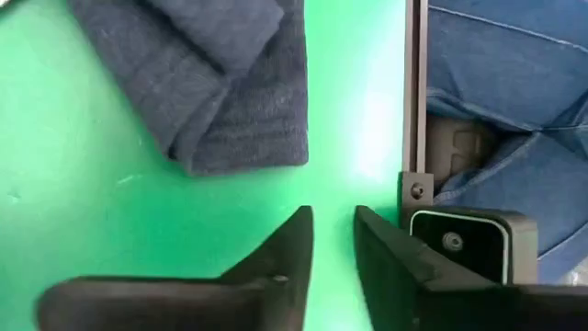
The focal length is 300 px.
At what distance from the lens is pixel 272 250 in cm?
7.0

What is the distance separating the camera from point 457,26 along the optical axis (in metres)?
0.37

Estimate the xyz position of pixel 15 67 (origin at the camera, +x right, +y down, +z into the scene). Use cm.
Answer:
(-8.1, -2.9, 8.5)

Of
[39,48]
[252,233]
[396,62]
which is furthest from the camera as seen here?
[396,62]

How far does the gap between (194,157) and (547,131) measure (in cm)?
53.6

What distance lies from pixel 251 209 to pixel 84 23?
83 mm

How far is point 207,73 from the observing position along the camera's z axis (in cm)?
10.3

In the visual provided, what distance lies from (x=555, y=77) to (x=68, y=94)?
53.2 cm

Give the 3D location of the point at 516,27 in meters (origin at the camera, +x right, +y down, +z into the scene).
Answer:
(0.281, -0.181, 0.376)

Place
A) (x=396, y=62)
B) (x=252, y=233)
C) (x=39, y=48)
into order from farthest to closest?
(x=396, y=62), (x=252, y=233), (x=39, y=48)

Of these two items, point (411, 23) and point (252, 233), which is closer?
point (252, 233)

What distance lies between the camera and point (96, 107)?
95mm

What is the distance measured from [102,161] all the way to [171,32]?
1.91 inches

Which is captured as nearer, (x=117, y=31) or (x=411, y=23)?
(x=117, y=31)

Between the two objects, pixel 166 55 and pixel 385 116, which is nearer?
pixel 166 55

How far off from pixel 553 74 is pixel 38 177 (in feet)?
1.77

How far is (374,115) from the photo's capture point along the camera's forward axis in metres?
0.15

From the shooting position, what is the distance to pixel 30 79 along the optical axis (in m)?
0.09

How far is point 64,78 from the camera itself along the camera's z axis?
9.1 cm

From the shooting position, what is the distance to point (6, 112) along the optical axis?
0.08 metres

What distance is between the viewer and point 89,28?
0.09m

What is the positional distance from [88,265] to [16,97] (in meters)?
0.05

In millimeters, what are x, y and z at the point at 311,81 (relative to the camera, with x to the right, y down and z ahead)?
(7, -40, 135)
